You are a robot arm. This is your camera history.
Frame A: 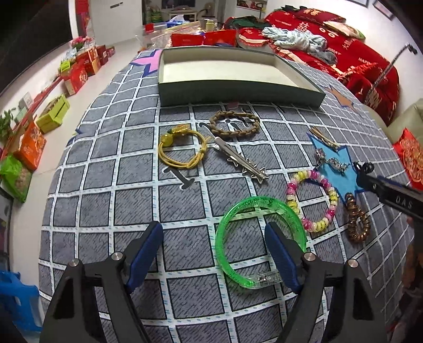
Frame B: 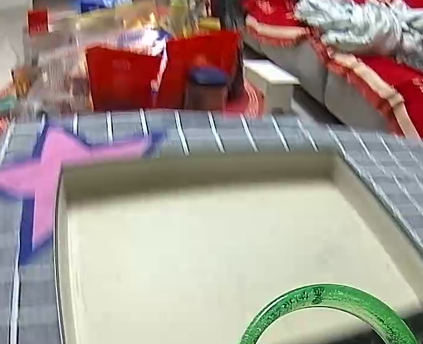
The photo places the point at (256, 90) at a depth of 1.147 m.
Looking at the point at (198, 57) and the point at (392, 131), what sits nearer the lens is the point at (198, 57).
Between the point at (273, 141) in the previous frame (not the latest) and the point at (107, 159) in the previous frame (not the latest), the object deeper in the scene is the point at (273, 141) in the previous frame (not the latest).
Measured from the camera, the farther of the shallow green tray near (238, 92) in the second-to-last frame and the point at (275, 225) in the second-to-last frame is the shallow green tray near (238, 92) in the second-to-last frame.
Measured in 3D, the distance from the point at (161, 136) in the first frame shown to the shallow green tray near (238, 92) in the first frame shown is 0.123 m.
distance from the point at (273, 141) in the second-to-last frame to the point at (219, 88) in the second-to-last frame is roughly 0.098 m
